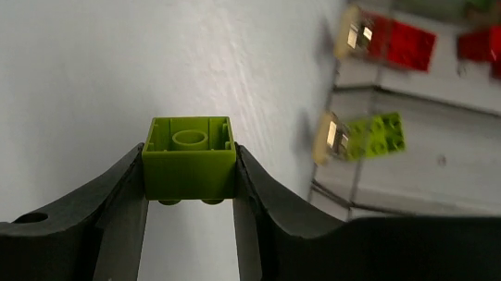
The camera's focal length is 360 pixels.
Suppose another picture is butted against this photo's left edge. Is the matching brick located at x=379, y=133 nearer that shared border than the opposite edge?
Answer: no
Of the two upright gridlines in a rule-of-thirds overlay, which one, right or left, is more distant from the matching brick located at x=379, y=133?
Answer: left
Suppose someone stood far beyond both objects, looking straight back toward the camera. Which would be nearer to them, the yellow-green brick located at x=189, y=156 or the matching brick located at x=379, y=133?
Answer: the matching brick
